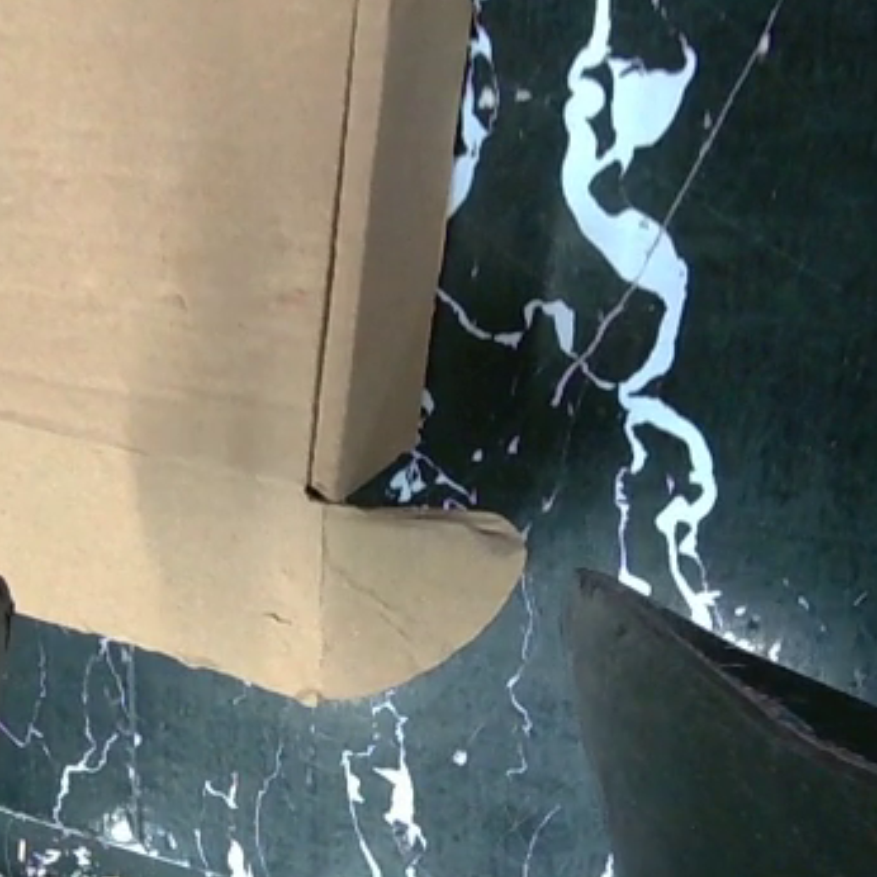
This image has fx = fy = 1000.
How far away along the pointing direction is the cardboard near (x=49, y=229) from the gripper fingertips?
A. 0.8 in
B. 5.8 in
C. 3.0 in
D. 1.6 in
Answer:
C
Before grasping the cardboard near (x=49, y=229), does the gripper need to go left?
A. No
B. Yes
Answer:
B
